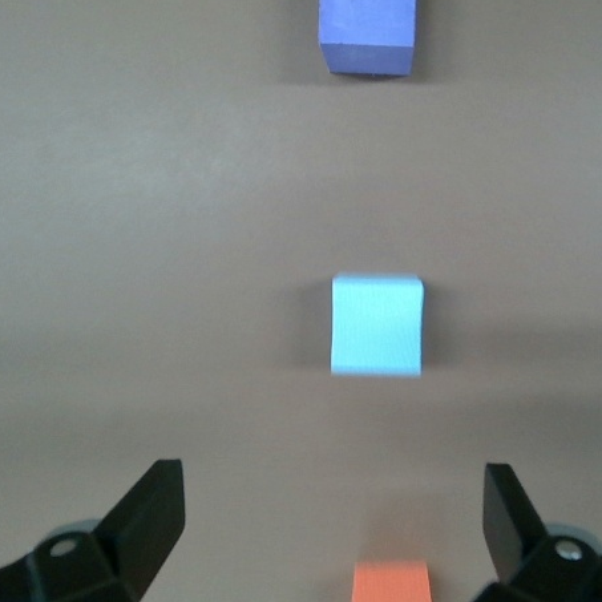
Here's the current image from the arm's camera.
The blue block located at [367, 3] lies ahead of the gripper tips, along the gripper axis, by 18.1 cm.
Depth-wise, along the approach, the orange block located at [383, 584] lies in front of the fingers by 22.0 cm.
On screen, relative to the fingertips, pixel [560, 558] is lower.
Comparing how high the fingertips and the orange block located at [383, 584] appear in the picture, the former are higher.
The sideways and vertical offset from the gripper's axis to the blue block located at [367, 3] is 0.9 cm right and 21.8 cm up.
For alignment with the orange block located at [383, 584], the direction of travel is right.
